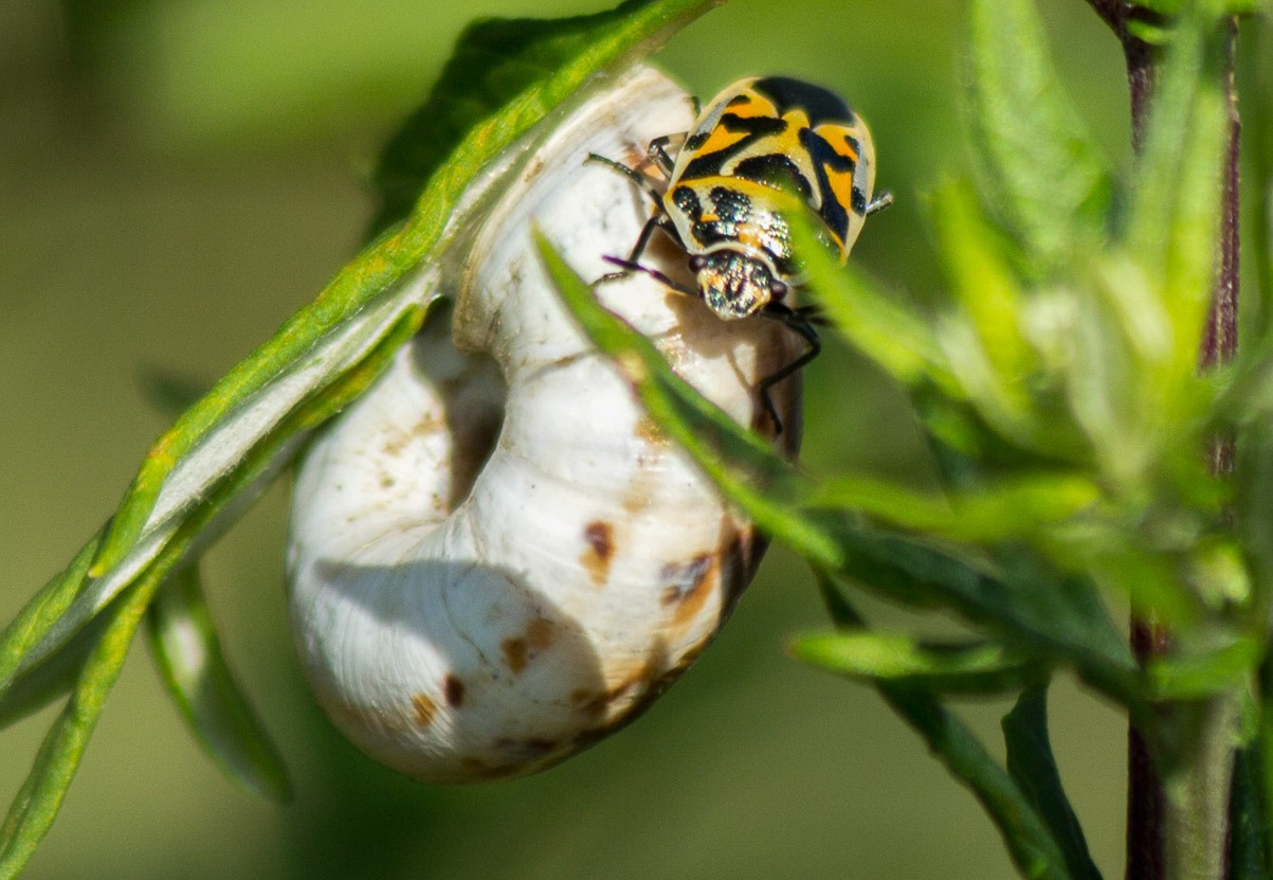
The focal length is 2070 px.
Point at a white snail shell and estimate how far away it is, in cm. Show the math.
Position in the image: (553, 501)
Edges: (426, 775), (671, 83)
Span in the image = sqrt((671 - 426)^2 + (775 - 83)^2) = 734 px
Actual span ≈ 2.1 cm
Depth = focal length * actual span / span in the image = 2070 * 2.1 / 734 = 5.9 cm
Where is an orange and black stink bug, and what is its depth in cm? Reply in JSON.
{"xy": [752, 196], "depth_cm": 6.1}
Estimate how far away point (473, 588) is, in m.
0.058
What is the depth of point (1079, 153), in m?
0.047
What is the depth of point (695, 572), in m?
0.057
